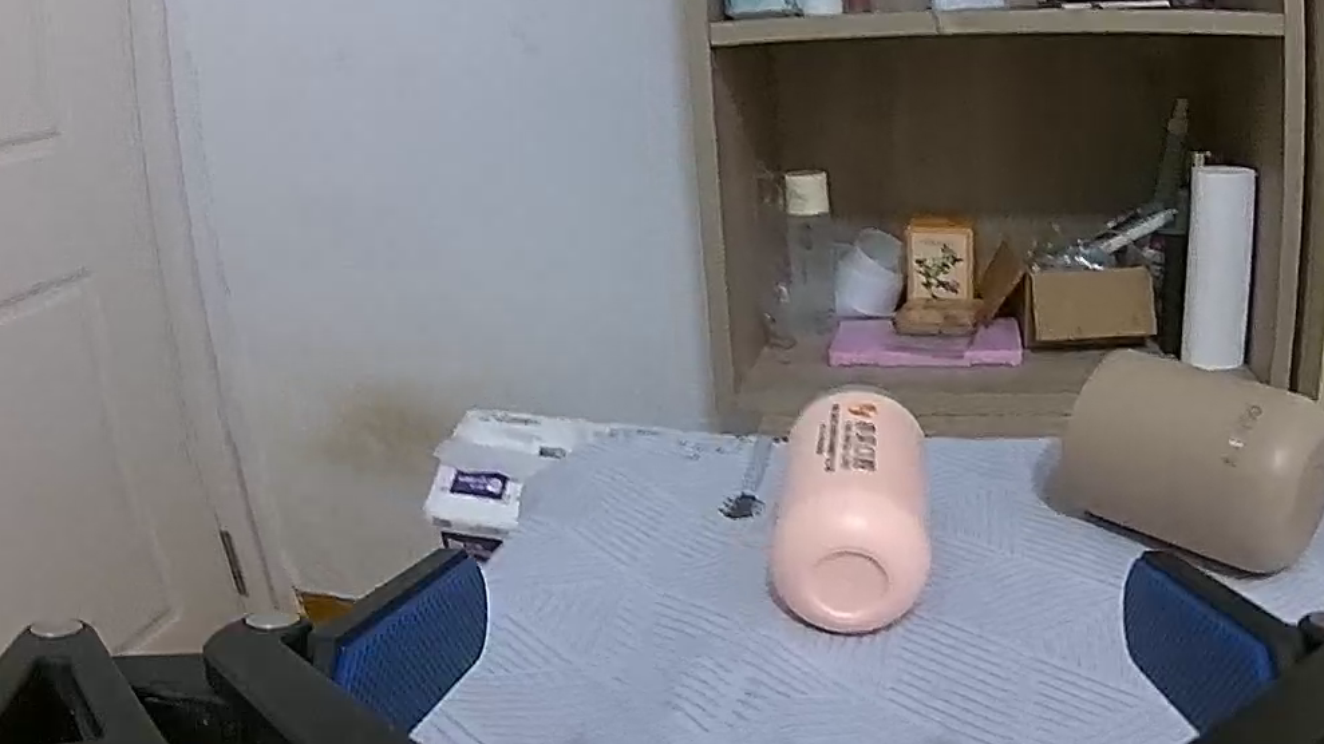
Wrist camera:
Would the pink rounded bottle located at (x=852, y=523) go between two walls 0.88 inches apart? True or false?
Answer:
false
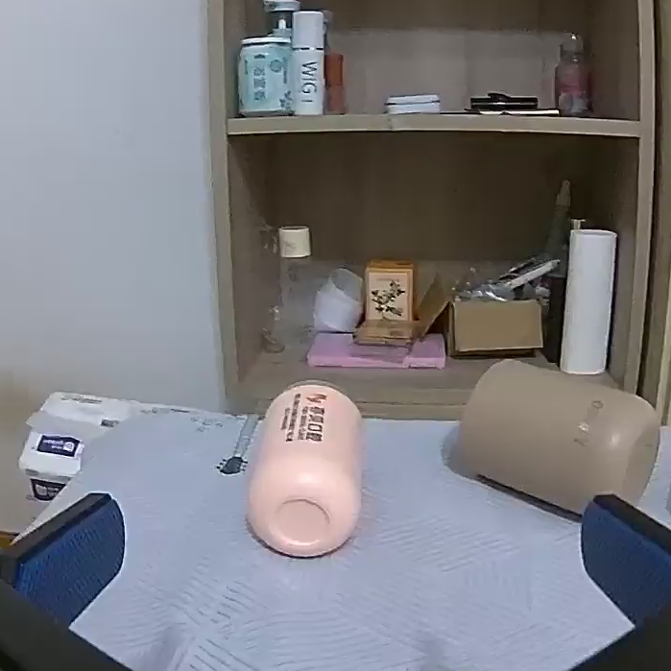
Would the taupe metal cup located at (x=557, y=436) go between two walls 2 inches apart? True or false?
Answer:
false
